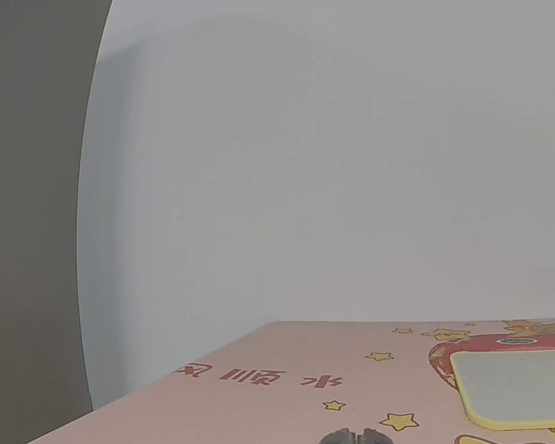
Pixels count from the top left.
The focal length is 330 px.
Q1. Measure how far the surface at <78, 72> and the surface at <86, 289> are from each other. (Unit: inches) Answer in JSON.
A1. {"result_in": 21}

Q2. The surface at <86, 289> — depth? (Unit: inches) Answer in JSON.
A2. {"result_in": 32}

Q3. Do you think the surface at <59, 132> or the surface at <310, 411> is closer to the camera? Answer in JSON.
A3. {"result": "surface at <310, 411>"}

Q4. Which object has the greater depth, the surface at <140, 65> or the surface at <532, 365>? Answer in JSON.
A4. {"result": "surface at <140, 65>"}

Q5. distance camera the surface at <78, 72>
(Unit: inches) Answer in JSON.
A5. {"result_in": 25}

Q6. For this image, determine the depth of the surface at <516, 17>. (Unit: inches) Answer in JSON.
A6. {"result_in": 23}

